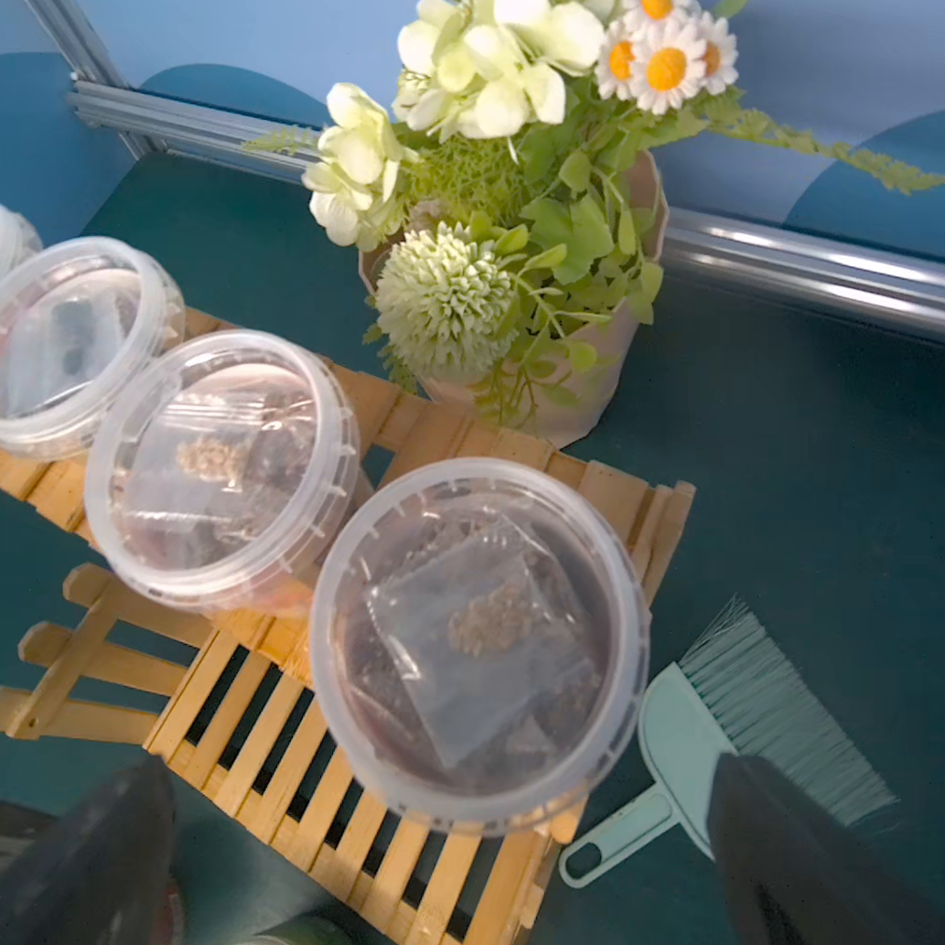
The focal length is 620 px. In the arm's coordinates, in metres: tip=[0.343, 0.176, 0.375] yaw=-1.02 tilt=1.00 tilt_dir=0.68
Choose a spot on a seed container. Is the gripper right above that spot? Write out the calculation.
Seed container: pixel (480, 640)
Going straight down, the gripper lands at: (455, 807)
Offset right in the image ≈ 0.005 m
Offset up in the image ≈ 0.029 m
Image right, in the arm's axes = (cos(yaw), sin(yaw)) = (cos(-1.02), sin(-1.02)) = (0.523, -0.852)
Image up, in the arm's axes = (-sin(yaw), cos(yaw)) = (0.852, 0.523)
Move = offset right * image right + offset up * image up = 0.005 * (0.523, -0.852) + 0.029 * (0.852, 0.523) = (0.027, 0.011) m
Target = tip + move = (0.343, 0.176) + (0.027, 0.011) = (0.370, 0.187) m
Distance to move = sqrt(0.027^2 + 0.011^2) = 0.029 m
Lined up (within 0.02 m)? 0.029 >= 0.02, so no
